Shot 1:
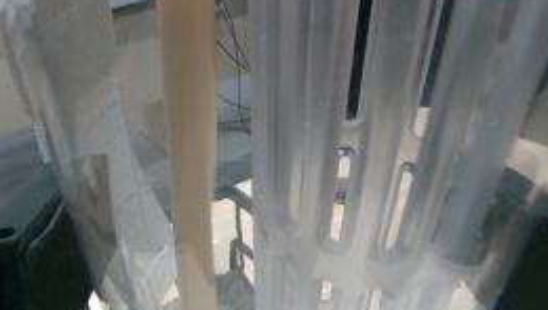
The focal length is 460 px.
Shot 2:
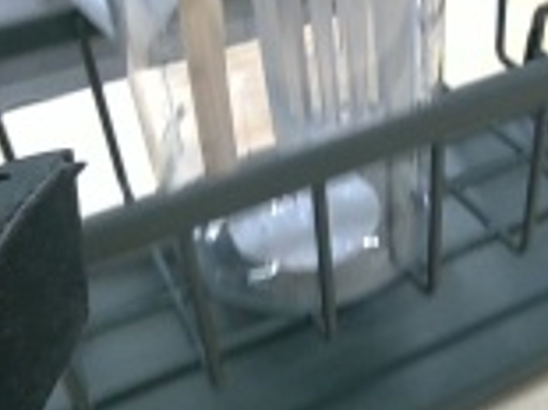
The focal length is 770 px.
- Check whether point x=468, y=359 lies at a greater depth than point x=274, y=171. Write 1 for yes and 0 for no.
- 1
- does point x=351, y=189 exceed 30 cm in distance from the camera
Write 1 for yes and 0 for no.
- 0
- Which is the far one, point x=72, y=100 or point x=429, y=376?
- Point x=72, y=100.
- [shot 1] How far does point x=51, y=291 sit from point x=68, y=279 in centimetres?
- 0.5 cm.
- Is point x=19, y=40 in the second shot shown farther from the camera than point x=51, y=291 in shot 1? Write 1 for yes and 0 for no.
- 1
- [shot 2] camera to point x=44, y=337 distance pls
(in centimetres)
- 8.9 cm.
